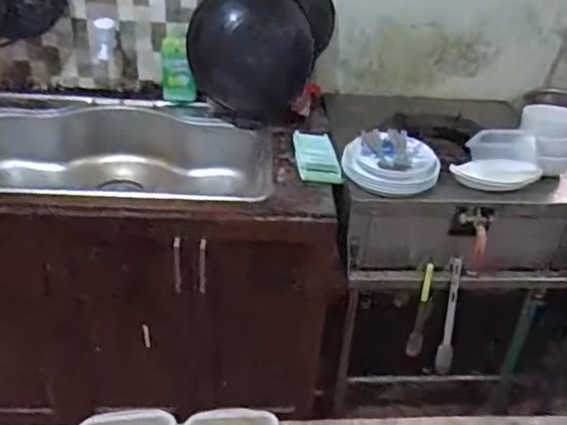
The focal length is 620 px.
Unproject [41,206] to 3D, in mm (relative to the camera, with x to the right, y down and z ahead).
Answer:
(-542, -14, 1417)

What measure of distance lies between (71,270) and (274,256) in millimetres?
457

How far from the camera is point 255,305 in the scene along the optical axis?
1.436 m

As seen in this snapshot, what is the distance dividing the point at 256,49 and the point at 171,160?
1.416 ft

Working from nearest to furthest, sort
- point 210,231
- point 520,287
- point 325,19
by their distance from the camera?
point 210,231, point 520,287, point 325,19

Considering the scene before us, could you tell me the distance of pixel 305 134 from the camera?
1.679 metres

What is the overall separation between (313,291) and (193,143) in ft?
2.122

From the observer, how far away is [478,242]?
1.424 meters

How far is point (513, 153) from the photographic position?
1462mm

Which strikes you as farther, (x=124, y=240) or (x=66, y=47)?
(x=66, y=47)

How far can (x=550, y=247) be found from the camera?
57.66 inches

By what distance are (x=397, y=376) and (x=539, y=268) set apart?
56.3cm

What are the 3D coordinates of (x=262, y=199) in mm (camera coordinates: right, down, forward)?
(-47, -30, 1419)

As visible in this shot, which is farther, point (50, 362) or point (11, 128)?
point (11, 128)

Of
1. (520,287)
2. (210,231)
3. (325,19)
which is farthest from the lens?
(325,19)

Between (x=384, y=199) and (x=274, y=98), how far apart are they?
0.503 meters

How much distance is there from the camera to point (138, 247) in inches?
55.97

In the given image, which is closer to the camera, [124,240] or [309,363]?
[124,240]

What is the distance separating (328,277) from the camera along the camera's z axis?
1495 millimetres

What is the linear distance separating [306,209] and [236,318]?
0.299m

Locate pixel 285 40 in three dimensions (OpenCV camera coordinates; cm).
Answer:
(0.5, -47.5, 171.9)

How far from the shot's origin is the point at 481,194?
4.773 ft

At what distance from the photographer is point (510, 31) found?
1728 mm
